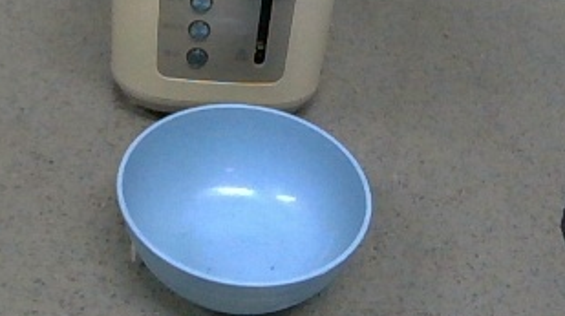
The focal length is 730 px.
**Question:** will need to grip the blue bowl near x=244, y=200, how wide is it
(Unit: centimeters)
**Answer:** 13.1 centimetres.

